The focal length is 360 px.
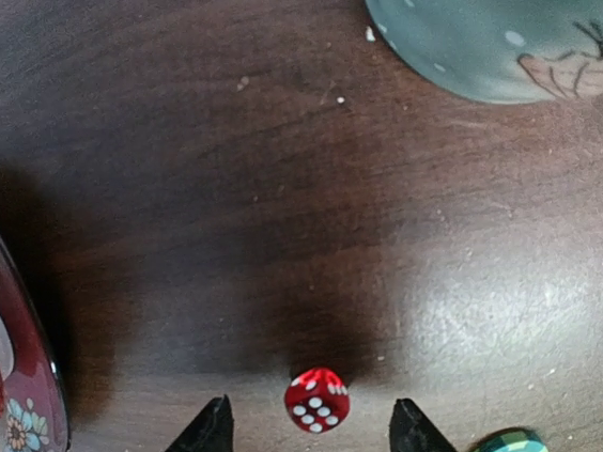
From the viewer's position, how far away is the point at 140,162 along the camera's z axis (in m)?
0.106

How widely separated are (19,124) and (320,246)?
0.127m

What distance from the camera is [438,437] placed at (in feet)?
0.219

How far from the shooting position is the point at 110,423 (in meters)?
0.130

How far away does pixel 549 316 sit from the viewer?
0.099 m

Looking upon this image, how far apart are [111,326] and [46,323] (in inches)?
1.52

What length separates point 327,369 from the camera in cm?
11.0

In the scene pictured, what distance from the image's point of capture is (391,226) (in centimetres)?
10.1

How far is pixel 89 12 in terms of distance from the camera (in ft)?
0.322

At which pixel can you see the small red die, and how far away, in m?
(317, 400), 0.097 m

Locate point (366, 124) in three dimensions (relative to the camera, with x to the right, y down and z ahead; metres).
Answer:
(0.018, -0.028, 0.096)

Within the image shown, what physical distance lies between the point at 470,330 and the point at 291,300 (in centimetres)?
5.9

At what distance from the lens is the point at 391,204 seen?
0.326 feet

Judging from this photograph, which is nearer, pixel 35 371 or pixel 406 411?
pixel 406 411

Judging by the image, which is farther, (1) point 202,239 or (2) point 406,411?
(1) point 202,239

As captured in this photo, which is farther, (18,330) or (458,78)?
(18,330)

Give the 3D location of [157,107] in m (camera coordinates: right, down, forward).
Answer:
(-0.045, -0.037, 0.102)

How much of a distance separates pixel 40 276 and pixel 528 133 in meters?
0.184
